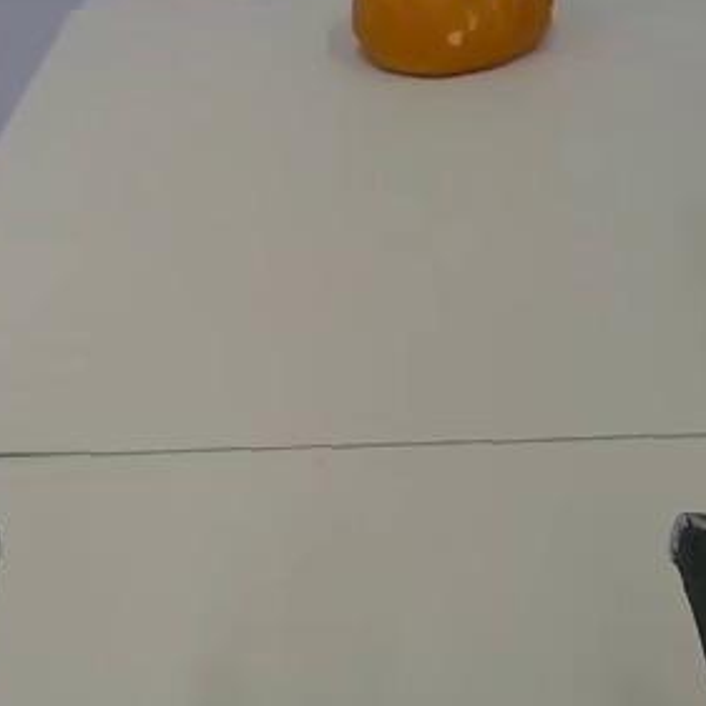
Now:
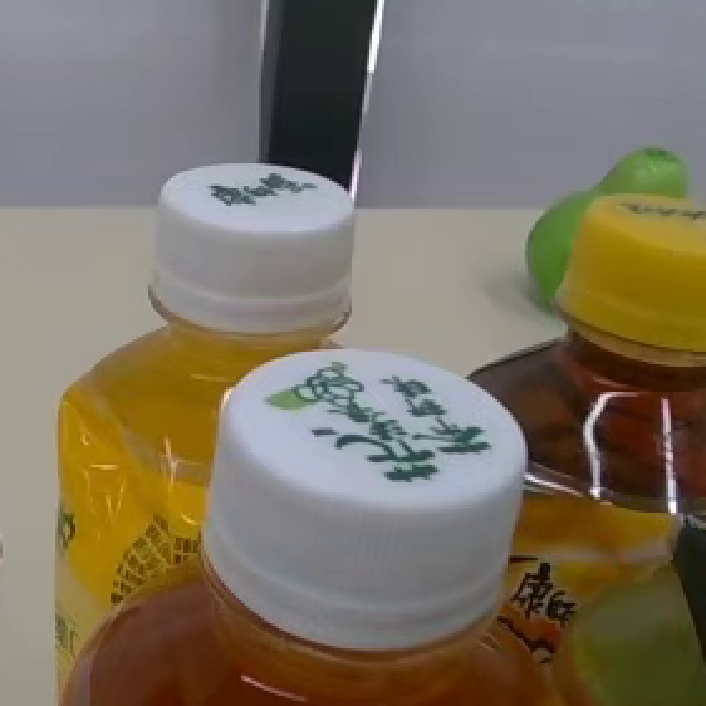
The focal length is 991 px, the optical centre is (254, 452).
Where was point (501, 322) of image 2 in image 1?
out of view
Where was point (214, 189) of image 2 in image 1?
out of view
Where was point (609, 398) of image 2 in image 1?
out of view
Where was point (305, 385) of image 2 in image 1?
out of view
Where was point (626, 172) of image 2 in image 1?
out of view
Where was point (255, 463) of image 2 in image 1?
out of view
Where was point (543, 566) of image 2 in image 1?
out of view
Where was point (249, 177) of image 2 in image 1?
out of view
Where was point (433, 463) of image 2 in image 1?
out of view
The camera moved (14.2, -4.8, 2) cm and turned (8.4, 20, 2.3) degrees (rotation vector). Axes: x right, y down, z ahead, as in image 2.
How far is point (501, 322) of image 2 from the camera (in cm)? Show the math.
Match in image 1: out of view, so can't triangulate
Depth ≈ 48.2 cm
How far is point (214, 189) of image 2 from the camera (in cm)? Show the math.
Match in image 1: out of view, so can't triangulate
Depth ≈ 14.7 cm
